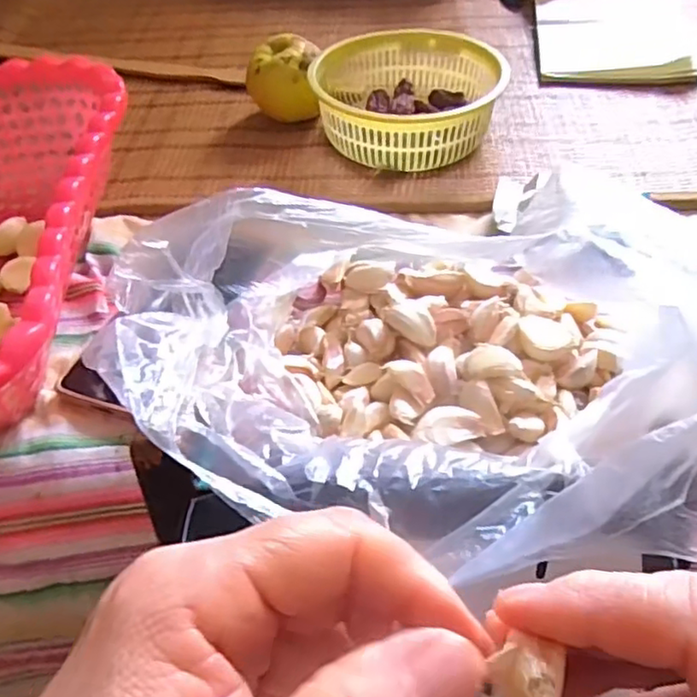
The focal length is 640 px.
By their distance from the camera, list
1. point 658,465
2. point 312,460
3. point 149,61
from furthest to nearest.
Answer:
point 149,61 → point 312,460 → point 658,465

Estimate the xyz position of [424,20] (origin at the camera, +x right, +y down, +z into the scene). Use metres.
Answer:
(0.081, -0.351, 0.684)

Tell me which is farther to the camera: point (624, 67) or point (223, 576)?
point (624, 67)

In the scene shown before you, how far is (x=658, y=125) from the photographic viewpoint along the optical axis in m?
0.521

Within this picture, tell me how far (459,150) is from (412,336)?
0.710ft

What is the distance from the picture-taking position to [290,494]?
234 mm

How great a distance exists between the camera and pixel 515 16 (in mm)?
669

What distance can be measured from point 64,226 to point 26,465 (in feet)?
0.432

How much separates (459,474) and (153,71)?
22.29 inches

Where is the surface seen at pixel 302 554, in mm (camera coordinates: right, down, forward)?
(-10, 46, 141)

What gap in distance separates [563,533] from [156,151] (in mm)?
458

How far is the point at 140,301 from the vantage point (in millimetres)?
315

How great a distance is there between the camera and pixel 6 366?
0.295m

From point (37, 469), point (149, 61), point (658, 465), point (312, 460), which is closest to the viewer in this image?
point (658, 465)

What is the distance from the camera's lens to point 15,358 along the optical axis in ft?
0.984

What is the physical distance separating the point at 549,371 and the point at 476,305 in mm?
55

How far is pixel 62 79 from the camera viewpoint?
455 mm

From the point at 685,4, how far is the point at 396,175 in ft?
1.328

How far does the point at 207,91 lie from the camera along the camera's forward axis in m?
0.604

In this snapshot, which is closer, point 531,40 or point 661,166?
point 661,166

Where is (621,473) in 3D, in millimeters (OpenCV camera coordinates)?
(87, 40, 203)

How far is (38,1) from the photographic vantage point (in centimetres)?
71.9

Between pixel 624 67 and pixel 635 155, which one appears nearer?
pixel 635 155
